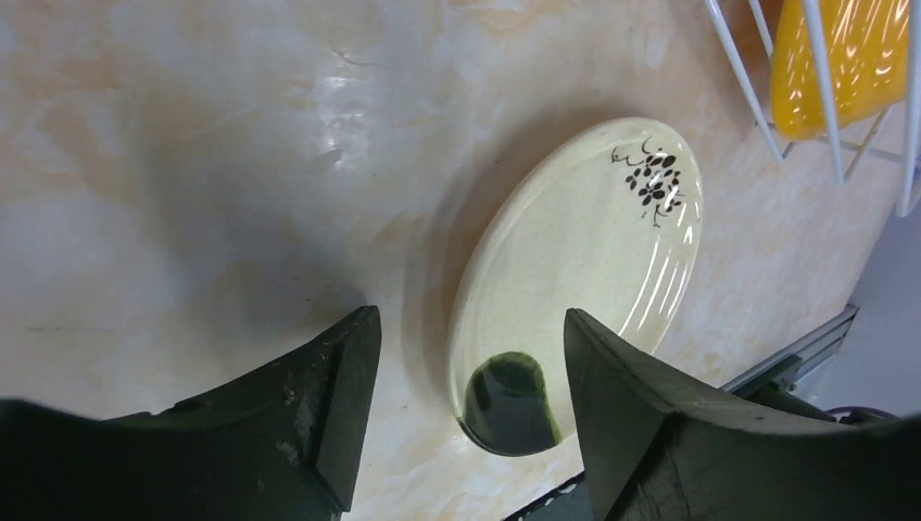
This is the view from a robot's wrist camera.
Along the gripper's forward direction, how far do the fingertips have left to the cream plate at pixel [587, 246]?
5.4 centimetres

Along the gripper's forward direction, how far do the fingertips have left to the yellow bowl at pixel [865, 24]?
10.0 centimetres

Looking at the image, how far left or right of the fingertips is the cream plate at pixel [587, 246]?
5.1 centimetres to the right

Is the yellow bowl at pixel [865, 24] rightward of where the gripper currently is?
Yes

